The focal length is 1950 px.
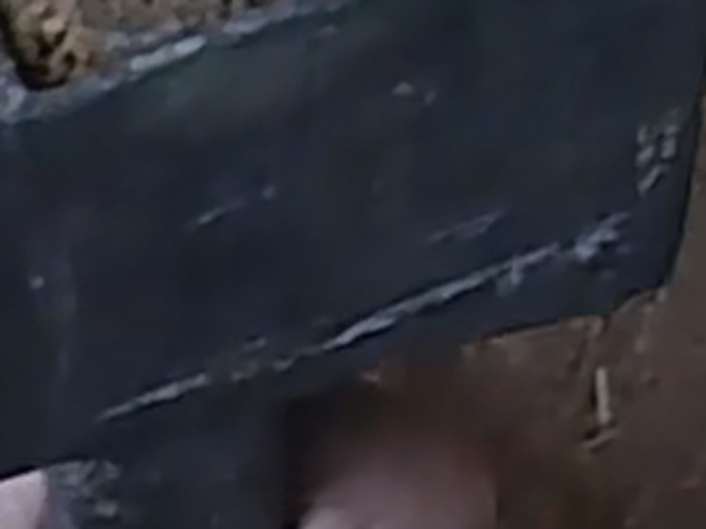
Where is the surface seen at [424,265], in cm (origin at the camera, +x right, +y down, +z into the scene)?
(1.0, 0.0, 26.4)

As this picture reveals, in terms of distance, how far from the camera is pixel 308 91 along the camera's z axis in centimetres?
23.3

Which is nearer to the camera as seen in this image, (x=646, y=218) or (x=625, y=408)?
(x=646, y=218)

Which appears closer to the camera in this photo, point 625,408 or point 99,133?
point 99,133

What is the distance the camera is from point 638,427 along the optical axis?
1.19 meters

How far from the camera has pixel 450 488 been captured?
11.60 inches

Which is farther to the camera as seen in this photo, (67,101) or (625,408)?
(625,408)

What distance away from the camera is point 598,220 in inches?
10.88

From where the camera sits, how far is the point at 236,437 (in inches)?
10.68

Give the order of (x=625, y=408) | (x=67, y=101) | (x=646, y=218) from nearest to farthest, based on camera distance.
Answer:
1. (x=67, y=101)
2. (x=646, y=218)
3. (x=625, y=408)

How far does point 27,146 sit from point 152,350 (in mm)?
40

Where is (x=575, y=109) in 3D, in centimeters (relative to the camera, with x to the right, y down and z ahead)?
(2.9, -2.1, 26.1)

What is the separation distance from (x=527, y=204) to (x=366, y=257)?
25 millimetres

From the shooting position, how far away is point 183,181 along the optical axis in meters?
0.23

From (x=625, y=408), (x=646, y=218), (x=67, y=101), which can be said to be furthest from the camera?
(x=625, y=408)

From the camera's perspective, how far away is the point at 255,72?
0.745 feet

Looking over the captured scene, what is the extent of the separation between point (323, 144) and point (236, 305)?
0.03 m

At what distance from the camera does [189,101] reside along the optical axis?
0.23m

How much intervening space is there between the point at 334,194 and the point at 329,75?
0.02m

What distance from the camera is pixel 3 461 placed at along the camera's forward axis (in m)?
0.25

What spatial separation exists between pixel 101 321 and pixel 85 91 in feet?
0.11

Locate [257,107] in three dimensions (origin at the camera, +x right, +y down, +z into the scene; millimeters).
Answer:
(-11, -19, 231)
